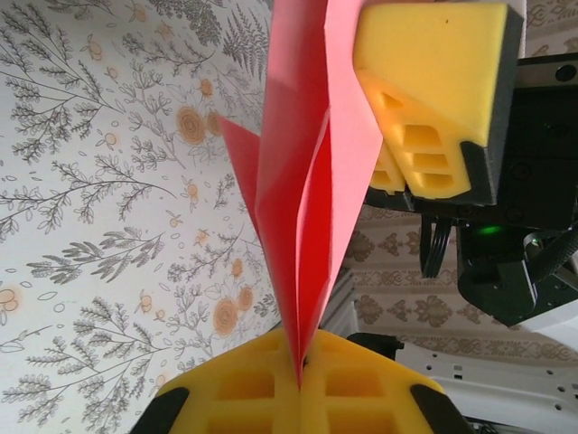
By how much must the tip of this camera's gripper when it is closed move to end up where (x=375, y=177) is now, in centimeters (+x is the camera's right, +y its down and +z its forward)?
(2.7, -4.8, 2.9)

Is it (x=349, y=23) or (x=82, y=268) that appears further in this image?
(x=82, y=268)

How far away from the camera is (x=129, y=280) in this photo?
0.278 m

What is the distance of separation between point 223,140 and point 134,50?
0.425ft

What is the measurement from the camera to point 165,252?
1.027 feet

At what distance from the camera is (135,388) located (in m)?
0.274

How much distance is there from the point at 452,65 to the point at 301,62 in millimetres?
36

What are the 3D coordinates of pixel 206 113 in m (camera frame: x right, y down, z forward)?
(-0.093, -0.113, 0.380)

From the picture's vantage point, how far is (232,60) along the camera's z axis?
434 millimetres

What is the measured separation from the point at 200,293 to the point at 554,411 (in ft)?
1.161

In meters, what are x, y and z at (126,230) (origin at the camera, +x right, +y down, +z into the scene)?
(-0.132, 0.010, 0.280)

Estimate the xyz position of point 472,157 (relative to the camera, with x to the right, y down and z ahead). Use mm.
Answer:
(47, -15, 91)

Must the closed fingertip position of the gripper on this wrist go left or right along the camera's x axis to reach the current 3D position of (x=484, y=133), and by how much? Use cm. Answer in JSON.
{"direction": "right", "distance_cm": 4.4}

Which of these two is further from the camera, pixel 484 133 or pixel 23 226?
pixel 23 226

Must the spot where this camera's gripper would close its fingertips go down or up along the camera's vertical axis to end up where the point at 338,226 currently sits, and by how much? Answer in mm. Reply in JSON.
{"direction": "up", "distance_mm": 32}

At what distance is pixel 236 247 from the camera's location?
0.405m

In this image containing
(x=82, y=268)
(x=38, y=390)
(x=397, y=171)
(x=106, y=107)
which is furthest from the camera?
(x=106, y=107)

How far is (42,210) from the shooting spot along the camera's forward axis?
0.225 m

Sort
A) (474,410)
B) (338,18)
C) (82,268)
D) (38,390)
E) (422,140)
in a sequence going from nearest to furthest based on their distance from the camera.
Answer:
(338,18)
(422,140)
(38,390)
(82,268)
(474,410)

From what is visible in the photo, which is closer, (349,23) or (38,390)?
(349,23)

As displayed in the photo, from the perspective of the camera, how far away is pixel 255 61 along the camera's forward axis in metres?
0.481

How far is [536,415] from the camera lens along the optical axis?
0.333m

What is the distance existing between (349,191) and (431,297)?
676 mm

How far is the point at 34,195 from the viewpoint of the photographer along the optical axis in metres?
0.222

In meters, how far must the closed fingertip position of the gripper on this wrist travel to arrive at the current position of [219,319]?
0.295

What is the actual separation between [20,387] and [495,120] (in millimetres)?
273

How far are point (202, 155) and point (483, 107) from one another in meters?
0.322
